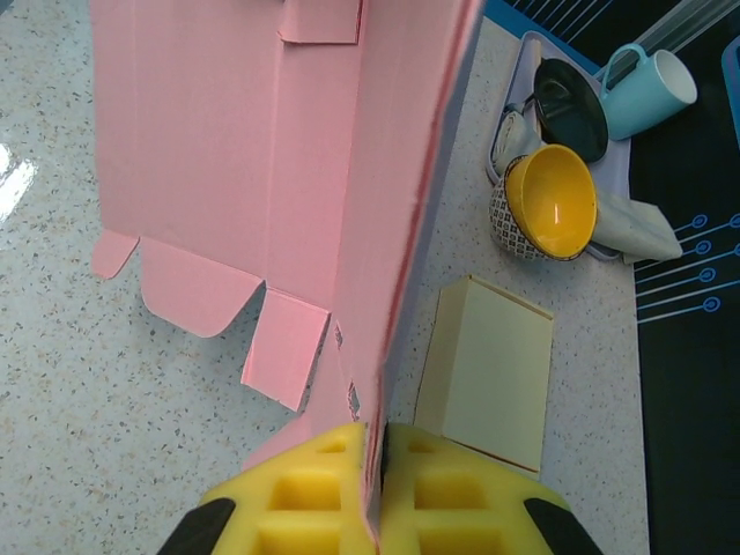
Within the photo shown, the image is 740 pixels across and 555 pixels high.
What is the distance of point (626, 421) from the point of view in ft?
1.64

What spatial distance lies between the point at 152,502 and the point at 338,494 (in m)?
0.28

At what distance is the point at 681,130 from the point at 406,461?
2.360 ft

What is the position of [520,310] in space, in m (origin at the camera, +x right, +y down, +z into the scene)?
(0.139, 0.026, 0.422)

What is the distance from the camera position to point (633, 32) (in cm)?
68.5

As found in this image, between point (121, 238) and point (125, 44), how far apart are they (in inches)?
4.02

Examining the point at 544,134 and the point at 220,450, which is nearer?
the point at 220,450

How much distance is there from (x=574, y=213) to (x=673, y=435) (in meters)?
0.26

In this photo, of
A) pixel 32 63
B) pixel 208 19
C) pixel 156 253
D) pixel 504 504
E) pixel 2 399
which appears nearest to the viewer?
pixel 504 504

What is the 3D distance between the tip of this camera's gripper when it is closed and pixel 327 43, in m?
0.15

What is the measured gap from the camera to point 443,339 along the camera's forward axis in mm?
400

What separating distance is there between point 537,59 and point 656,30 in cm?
20.1

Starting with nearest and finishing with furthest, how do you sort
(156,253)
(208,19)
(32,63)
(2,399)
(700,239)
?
(208,19) < (156,253) < (2,399) < (32,63) < (700,239)

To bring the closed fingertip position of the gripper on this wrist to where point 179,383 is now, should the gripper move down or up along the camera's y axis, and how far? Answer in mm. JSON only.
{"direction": "down", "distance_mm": 36}

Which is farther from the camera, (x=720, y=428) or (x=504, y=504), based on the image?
(x=720, y=428)

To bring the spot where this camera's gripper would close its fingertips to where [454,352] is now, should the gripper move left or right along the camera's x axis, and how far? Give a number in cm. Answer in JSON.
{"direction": "right", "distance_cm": 6.8}

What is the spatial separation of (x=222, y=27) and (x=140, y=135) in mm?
76

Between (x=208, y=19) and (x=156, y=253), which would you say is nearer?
(x=208, y=19)

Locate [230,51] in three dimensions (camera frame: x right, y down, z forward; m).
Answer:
(-0.061, -0.100, 0.194)

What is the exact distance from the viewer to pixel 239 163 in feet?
0.68

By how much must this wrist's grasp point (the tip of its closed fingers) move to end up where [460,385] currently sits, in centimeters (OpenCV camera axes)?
(7.1, 4.9, 27.5)

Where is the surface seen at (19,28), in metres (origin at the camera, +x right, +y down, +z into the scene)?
(-0.269, -0.194, 0.343)

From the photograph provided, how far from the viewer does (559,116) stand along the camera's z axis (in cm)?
61.3

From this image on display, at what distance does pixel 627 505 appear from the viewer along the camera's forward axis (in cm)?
46.0

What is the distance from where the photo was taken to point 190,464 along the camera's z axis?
0.30m

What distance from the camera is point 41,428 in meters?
0.27

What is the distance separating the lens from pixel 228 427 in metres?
0.32
